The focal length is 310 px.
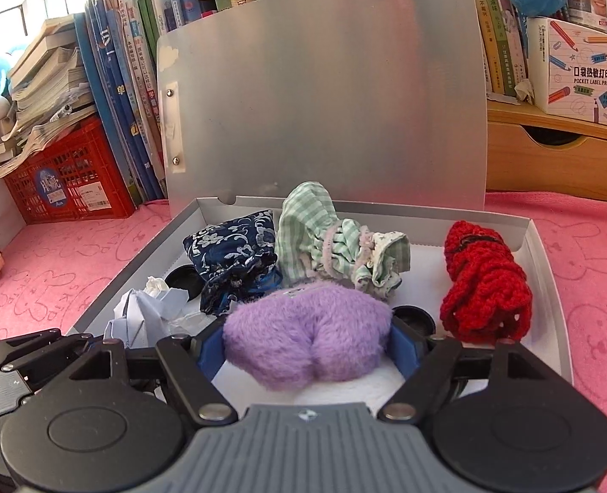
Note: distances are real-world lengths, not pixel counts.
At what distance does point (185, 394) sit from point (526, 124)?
31.9cm

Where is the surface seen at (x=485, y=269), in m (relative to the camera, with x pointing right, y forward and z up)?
(0.095, 0.146, -0.012)

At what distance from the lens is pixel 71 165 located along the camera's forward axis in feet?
1.163

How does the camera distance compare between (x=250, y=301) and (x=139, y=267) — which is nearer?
(x=250, y=301)

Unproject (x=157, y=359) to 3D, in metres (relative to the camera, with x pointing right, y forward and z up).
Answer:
(-0.044, 0.083, -0.034)

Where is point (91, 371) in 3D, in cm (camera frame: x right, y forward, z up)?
(-6.1, 7.0, -3.6)

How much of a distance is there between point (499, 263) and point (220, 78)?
28.2 centimetres

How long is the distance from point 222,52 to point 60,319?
30.9 centimetres

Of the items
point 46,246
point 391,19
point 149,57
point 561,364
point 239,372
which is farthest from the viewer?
point 46,246

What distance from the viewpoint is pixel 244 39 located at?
24.5cm

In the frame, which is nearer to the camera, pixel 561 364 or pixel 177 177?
pixel 561 364

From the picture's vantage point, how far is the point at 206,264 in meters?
0.214

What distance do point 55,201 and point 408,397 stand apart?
0.589m

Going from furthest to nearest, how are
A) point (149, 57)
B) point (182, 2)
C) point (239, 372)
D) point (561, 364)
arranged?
point (149, 57)
point (182, 2)
point (239, 372)
point (561, 364)

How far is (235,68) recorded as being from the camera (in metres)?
0.261

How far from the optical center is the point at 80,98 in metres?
0.279

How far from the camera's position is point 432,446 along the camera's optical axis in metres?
0.046

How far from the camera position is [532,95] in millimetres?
236

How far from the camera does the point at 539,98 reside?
22.4 centimetres

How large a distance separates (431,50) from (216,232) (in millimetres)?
228

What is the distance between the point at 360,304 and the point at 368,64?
20.3 centimetres

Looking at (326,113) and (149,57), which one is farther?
(149,57)

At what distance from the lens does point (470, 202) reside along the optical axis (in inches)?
9.28
